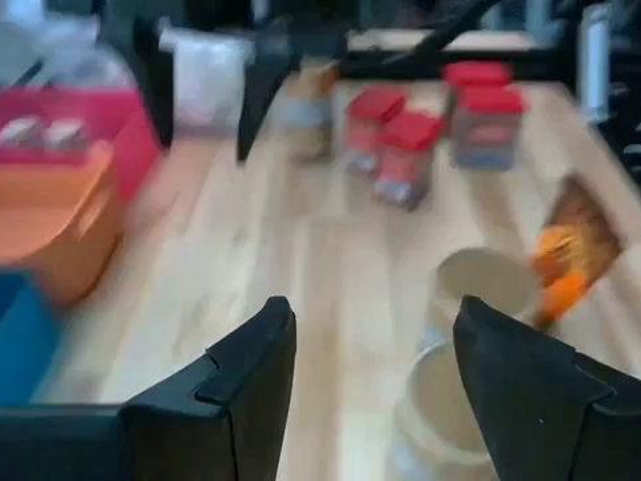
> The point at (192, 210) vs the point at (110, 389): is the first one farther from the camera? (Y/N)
Y
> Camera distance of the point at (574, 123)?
approx. 0.563 m
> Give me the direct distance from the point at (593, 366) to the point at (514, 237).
approx. 0.382 m
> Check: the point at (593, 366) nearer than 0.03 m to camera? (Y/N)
N
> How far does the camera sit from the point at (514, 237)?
approx. 0.418 m
